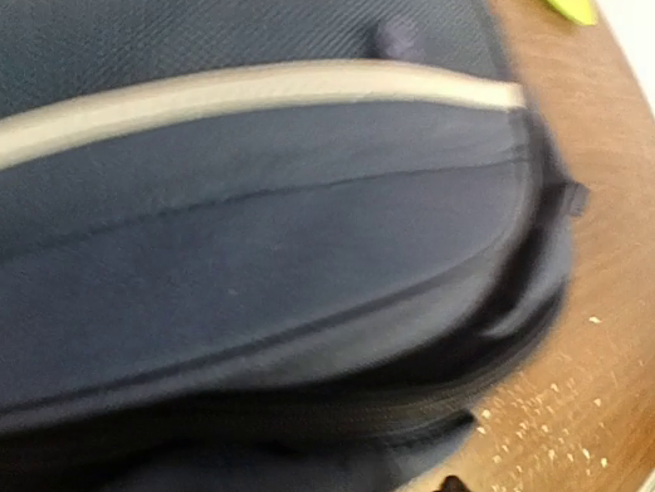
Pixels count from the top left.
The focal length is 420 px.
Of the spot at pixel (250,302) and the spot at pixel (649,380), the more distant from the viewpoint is the spot at pixel (649,380).
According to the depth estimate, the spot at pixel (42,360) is 6.7 centimetres from the camera.
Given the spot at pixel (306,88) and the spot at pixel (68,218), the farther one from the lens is the spot at pixel (306,88).
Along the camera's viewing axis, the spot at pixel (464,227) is 11.4 centimetres out.
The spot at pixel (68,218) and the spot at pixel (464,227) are 9.9 centimetres apart.
